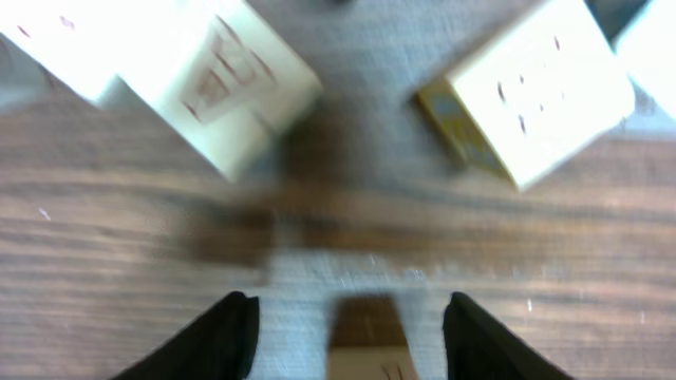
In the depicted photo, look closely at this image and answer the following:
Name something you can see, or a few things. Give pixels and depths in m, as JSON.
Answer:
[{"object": "tower", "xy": [367, 340], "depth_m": 0.117}, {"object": "reddish drawing", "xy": [227, 78], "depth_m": 0.069}]

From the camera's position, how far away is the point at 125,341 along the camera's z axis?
0.115 metres

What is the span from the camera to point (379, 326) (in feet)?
0.381

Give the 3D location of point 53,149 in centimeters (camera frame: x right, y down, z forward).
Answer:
(-8.5, -1.2, 10.1)

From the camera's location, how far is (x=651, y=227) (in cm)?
11.1

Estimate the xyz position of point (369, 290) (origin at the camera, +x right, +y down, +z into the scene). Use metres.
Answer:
(0.010, 0.033, 0.113)

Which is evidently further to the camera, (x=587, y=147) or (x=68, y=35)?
(x=587, y=147)

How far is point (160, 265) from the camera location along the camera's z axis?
0.110 meters

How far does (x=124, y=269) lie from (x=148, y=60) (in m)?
0.073

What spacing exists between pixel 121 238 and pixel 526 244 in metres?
0.129

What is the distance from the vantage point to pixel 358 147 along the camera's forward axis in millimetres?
103

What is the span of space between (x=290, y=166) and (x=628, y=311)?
0.126 meters

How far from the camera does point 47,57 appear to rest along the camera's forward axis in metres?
0.069

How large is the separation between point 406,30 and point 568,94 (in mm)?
46

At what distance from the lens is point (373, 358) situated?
0.376 feet

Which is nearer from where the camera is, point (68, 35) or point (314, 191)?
point (68, 35)

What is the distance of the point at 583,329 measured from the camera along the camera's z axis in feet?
0.388
